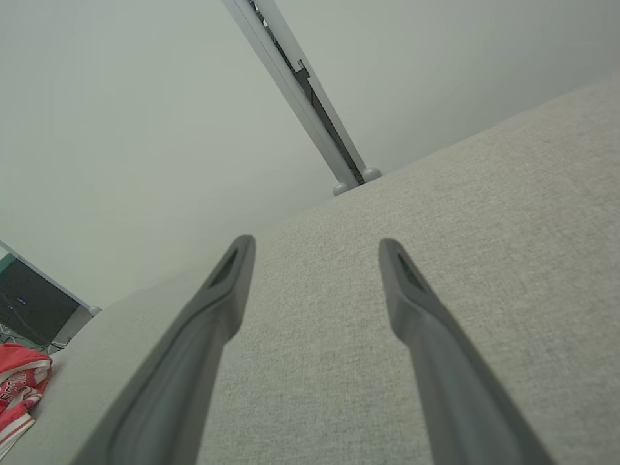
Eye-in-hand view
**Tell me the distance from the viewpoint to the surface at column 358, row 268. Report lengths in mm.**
269 millimetres

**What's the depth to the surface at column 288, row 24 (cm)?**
54.1 centimetres

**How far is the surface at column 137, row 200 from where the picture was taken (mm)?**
797 millimetres

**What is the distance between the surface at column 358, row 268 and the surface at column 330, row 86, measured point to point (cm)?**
44.6 centimetres

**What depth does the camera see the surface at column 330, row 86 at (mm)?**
592 millimetres

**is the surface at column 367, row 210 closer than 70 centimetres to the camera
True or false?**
true

